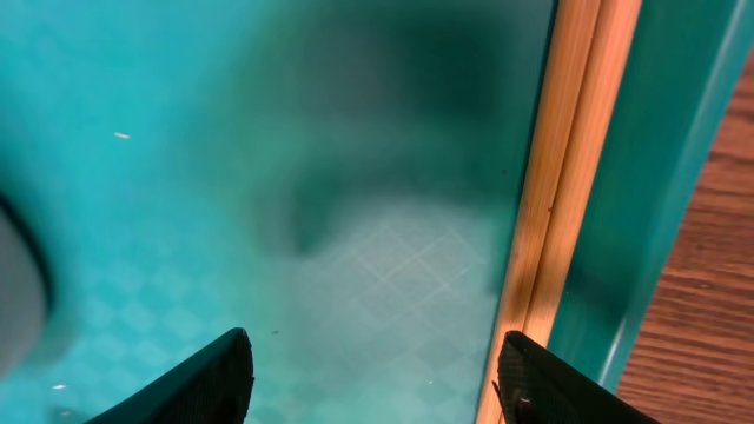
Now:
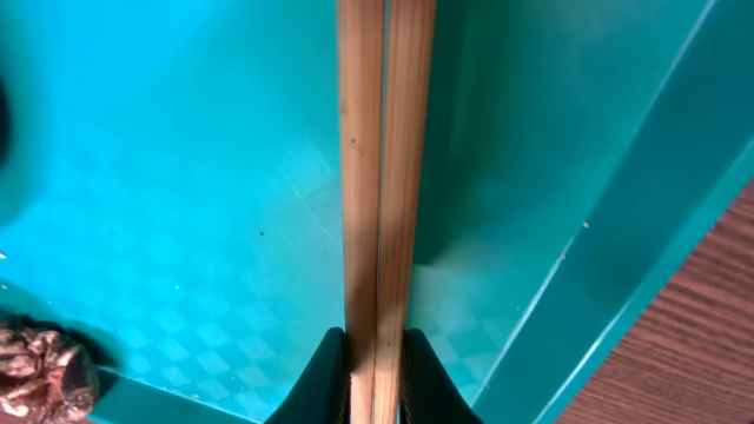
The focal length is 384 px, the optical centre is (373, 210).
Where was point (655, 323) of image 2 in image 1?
[679, 377]
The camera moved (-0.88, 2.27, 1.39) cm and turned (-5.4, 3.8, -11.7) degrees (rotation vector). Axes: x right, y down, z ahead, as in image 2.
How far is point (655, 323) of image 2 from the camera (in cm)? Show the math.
Match in image 1: (679, 377)
Lens distortion: small
With the camera's turn undone = (679, 377) rotated by (5.4, -3.8, 11.7) degrees = (596, 380)
Disparity in x = 596 - 655 = -59 px
Pixels from centre = 596 - 373 = 223 px
Depth = (focal length * move right - pixels from centre * move ahead) / disparity = (384 * (-0.88) - 223 * 1.39) / (-59) = (-337.92 - 309.97) / (-59) = -647.89 / (-59) = 11.0 cm
